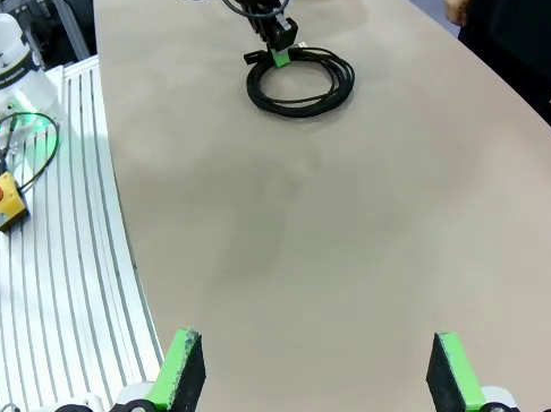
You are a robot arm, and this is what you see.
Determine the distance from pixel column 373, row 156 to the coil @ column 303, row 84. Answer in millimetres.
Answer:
Best guess: 168 mm.
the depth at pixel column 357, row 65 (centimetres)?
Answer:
Roughly 60.7 cm from the viewpoint.
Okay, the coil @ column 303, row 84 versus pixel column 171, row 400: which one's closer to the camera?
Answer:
Should be pixel column 171, row 400.
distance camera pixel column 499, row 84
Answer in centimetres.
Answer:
It's roughly 57.0 cm from the lens.
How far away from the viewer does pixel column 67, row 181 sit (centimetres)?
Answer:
Its depth is about 72.1 cm.
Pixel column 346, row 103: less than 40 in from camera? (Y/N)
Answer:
Y
